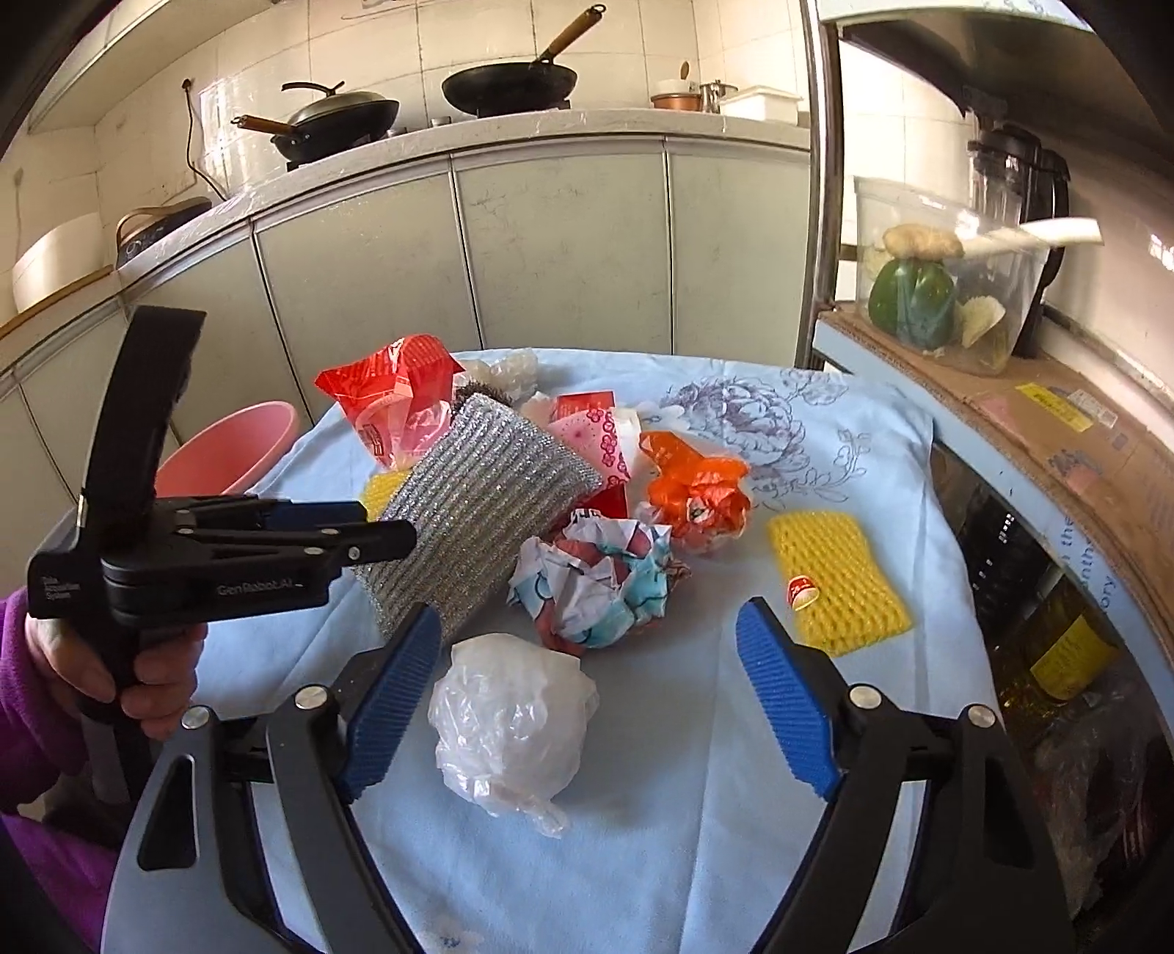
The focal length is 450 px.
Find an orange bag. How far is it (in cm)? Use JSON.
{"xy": [698, 492], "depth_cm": 20.3}
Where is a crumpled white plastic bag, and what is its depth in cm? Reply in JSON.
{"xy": [514, 720], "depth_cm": 12.2}
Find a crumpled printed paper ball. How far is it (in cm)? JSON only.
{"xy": [602, 580], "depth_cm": 17.5}
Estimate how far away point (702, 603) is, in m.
0.206
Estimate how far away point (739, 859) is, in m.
0.111
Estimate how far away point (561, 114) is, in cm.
58.6
